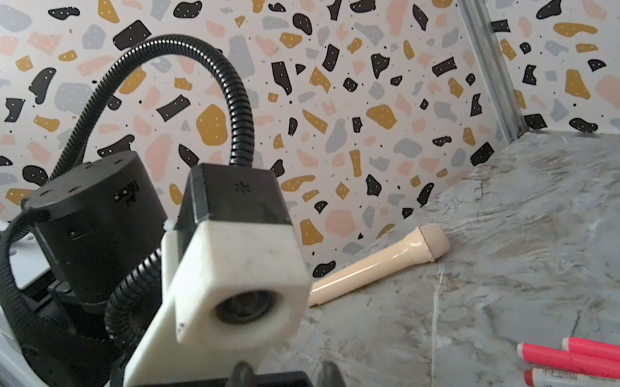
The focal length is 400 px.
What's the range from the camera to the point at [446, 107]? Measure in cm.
About 80.1 centimeters from the camera.
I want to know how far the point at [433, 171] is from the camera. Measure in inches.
The depth is 32.2 inches.
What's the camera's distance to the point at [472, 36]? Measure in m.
It's about 0.781 meters away.
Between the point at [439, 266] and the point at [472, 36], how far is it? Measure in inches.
Approximately 17.8 inches.
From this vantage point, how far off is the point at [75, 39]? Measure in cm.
Depth: 57.8 centimeters.
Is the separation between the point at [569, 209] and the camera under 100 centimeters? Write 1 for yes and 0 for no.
1
